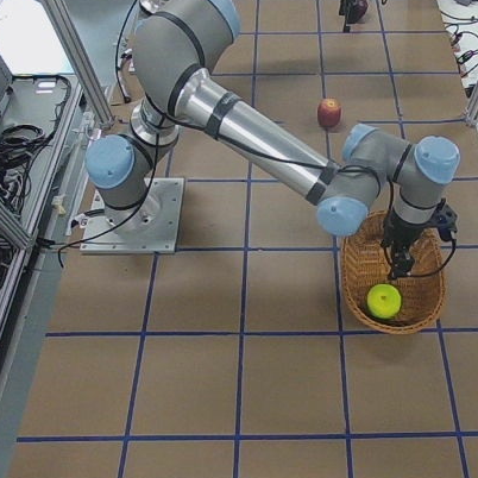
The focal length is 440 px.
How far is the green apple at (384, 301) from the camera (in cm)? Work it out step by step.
Real span ≈ 7.8 cm
Edge pixels: (368, 301), (401, 301)
Span in pixels = 401 - 368 = 33 px
Depth = focal length · real span / span in pixels = 440 · 7.8 / 33 = 104.0 cm
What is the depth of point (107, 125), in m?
1.388
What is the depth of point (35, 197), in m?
2.115
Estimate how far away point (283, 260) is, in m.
1.164
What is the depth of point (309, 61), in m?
1.568
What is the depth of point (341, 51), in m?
1.605
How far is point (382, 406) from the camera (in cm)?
97.7
